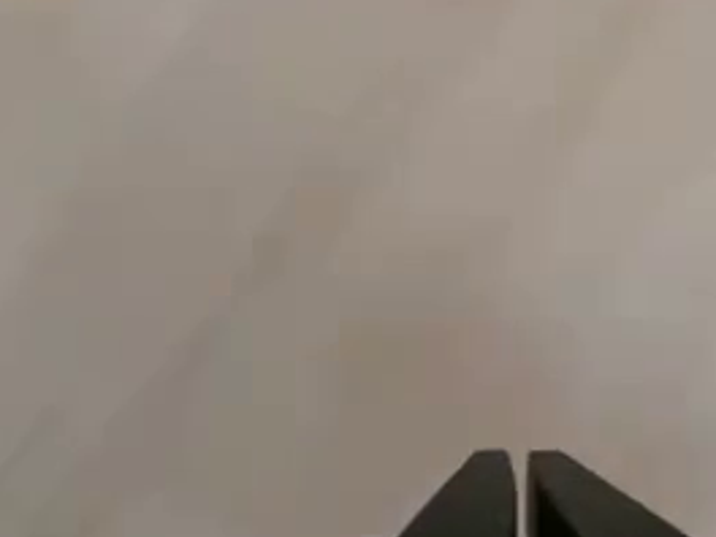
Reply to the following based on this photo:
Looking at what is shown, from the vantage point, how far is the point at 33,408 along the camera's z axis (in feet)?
0.560

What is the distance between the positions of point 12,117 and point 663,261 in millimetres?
127

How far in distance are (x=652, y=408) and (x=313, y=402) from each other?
65 mm

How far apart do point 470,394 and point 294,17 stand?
0.079 m

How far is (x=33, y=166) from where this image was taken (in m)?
0.174

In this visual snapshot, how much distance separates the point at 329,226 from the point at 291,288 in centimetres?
1.4

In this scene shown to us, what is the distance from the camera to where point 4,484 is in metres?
0.170

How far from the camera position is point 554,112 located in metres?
0.167

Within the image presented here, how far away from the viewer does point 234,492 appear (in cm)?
16.7

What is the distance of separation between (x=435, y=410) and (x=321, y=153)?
2.11 inches

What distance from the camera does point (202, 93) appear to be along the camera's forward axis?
17.3 centimetres

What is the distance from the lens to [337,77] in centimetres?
17.1

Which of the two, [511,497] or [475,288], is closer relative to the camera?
[511,497]

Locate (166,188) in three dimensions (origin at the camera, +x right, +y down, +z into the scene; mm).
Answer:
(-36, -15, 172)

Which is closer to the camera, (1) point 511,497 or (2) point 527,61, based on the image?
(1) point 511,497

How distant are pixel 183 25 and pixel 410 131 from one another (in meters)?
0.048

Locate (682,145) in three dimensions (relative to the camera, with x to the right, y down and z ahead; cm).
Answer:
(6.2, -2.4, 16.5)

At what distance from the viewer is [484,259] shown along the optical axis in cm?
16.6

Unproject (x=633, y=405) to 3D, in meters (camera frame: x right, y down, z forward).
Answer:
(0.053, 0.026, 0.162)

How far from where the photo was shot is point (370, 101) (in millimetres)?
170

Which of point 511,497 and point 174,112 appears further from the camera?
point 174,112
